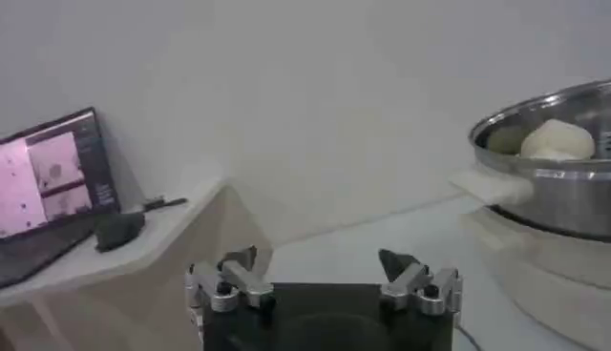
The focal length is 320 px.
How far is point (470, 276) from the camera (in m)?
0.475
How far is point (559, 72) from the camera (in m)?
0.616
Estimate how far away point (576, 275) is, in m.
0.301
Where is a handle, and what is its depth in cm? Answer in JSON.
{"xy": [497, 188], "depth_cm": 30.8}
